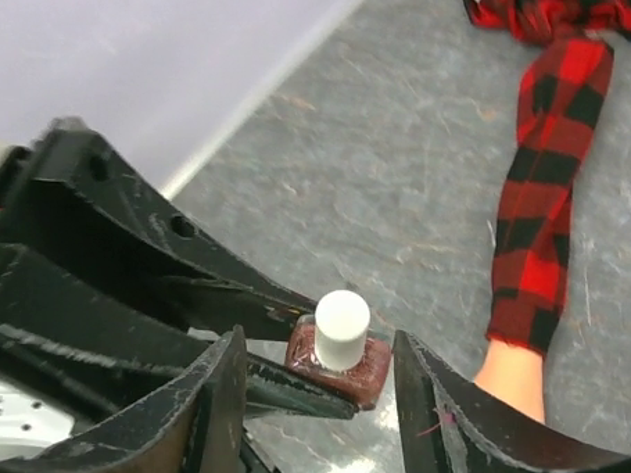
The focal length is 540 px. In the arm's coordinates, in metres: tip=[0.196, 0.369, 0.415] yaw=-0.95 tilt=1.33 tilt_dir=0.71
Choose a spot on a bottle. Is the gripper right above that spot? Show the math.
Bottle: at (334, 350)
Where the gripper would land: (334, 355)
Gap right in the picture ≈ 0.000 m
Gap up in the picture ≈ 0.001 m
Picture right, in the arm's axes = (cos(yaw), sin(yaw)) = (cos(-0.95), sin(-0.95)) = (0.582, -0.813)
Picture up, in the arm's axes = (-sin(yaw), cos(yaw)) = (0.813, 0.582)
Move = gap right × picture right + gap up × picture up = 0.000 × (0.582, -0.813) + 0.001 × (0.813, 0.582) = (0.001, 0.001) m
Target = tip + move = (0.196, 0.369) + (0.001, 0.001) = (0.197, 0.370) m
Distance to move = √(0.001² + 0.001²) = 0.001 m
Lined up (within 0.02 m)? 0.001 < 0.02, so yes
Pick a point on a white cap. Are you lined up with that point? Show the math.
White cap: at (340, 314)
Where the gripper would land: (334, 355)
Gap right in the picture ≈ 0.006 m
Gap up in the picture ≈ 0.008 m
Picture right, in the arm's axes = (cos(yaw), sin(yaw)) = (cos(-0.95), sin(-0.95)) = (0.582, -0.813)
Picture up, in the arm's axes = (-sin(yaw), cos(yaw)) = (0.813, 0.582)
Move = gap right × picture right + gap up × picture up = 0.006 × (0.582, -0.813) + 0.008 × (0.813, 0.582) = (0.010, 0.000) m
Target = tip + move = (0.196, 0.369) + (0.010, 0.000) = (0.206, 0.369) m
Distance to move = √(0.010² + 0.000²) = 0.010 m
Lined up (within 0.02 m)? 0.010 < 0.02, so yes
